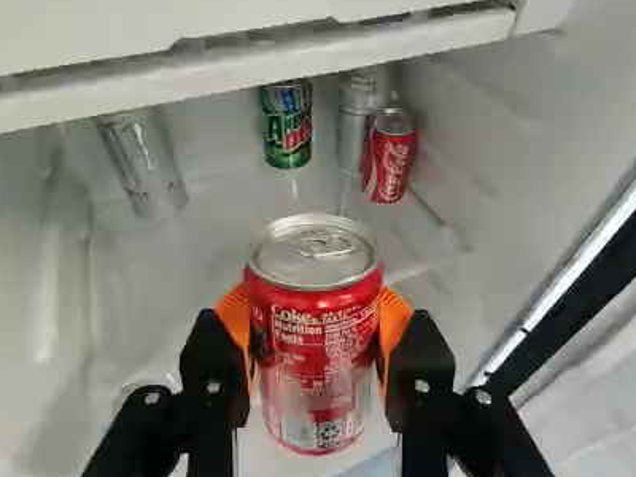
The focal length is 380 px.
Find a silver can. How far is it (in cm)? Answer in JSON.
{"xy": [360, 110], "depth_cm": 43.3}
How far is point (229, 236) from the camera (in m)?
0.577
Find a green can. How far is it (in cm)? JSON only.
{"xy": [286, 124], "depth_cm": 46.5}
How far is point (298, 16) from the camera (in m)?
0.180
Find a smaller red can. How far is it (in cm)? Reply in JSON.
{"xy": [390, 158], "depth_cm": 43.2}
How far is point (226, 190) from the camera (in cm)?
54.4
